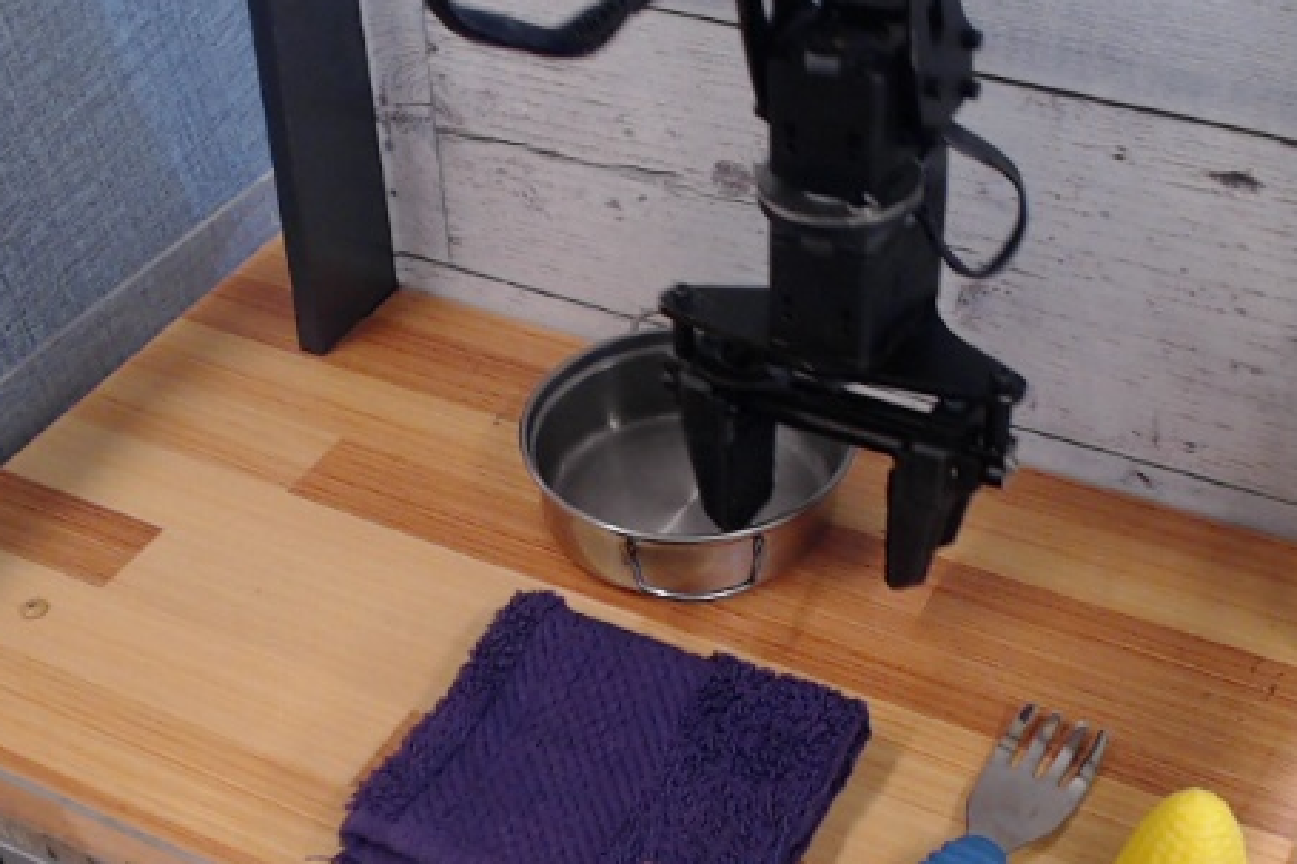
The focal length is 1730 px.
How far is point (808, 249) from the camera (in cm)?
42.4
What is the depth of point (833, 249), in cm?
42.0
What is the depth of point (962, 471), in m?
0.45
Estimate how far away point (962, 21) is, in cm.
39.8
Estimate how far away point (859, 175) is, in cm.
40.4
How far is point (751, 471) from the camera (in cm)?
49.9
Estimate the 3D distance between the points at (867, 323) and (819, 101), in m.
0.06
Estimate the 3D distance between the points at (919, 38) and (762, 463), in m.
0.15
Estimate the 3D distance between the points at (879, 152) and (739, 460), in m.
0.11
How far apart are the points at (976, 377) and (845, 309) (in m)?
0.04
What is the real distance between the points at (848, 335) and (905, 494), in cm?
4.6
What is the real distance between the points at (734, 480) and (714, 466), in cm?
1.0
